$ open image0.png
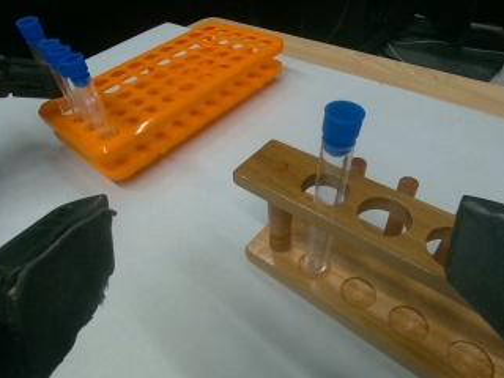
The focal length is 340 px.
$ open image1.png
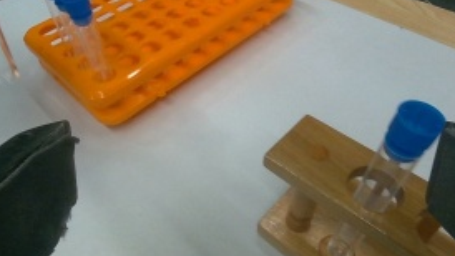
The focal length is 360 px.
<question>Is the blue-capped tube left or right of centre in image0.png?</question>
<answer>Left.</answer>
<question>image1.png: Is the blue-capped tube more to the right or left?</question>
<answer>Left.</answer>
